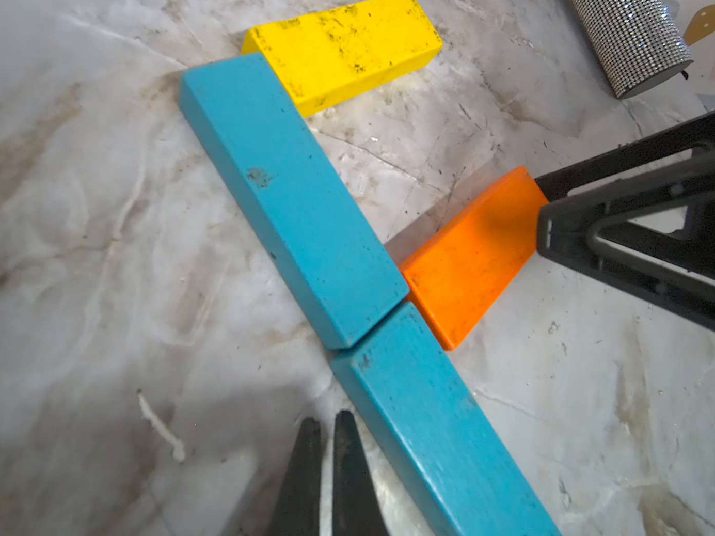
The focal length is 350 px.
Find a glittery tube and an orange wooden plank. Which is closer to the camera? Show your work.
Glittery tube: at (642, 50), depth ~ 22.5 cm
Orange wooden plank: at (463, 268), depth ~ 11.9 cm
Comparison: 11.9 < 22.5
Closer: orange wooden plank
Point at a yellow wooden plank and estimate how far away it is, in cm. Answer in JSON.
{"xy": [336, 52], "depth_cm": 12.3}
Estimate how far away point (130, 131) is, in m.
0.100
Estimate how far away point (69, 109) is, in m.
0.095
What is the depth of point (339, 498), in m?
0.069
